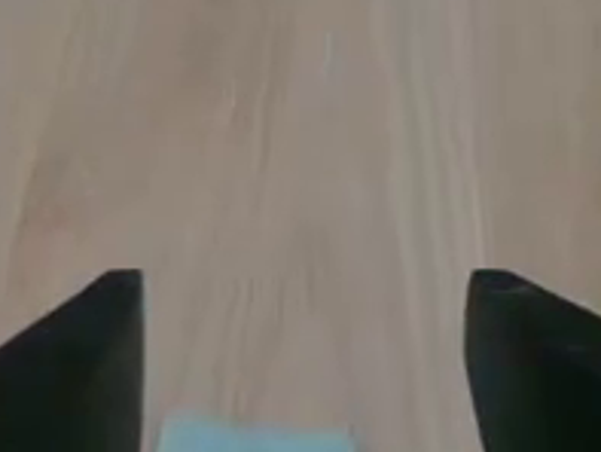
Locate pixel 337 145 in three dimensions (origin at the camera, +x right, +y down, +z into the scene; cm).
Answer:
(0.8, -1.8, 21.9)

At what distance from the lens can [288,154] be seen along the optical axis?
0.216 meters

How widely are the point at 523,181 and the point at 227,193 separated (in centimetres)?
6.5

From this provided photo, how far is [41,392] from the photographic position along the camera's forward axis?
0.247ft

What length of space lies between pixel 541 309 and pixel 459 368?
0.101 meters

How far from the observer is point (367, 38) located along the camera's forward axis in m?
0.237

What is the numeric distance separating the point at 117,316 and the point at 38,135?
0.125 meters

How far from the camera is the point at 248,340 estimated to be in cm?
19.3

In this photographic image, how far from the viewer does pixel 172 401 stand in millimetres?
184

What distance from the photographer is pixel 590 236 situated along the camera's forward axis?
0.217 m

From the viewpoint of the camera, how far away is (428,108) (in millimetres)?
228

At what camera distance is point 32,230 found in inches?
7.77

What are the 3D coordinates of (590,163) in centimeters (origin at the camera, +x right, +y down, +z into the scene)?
(6.3, -1.4, 22.7)

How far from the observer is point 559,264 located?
212 mm

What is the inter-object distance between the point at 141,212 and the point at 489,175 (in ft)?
0.249

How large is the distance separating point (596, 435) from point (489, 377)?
0.072 ft

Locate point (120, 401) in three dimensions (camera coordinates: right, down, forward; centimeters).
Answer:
(-1.6, 1.6, 9.1)
